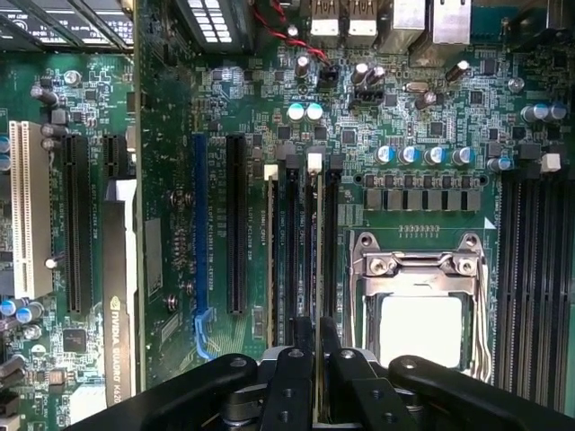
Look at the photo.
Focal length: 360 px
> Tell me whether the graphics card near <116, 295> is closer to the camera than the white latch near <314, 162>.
Yep
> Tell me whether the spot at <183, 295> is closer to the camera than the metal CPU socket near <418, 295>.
Yep
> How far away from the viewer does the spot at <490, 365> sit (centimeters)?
19 cm
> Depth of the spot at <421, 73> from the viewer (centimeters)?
18 cm
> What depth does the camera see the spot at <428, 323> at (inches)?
7 in
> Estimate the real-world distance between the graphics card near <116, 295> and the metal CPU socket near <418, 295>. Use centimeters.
14 cm
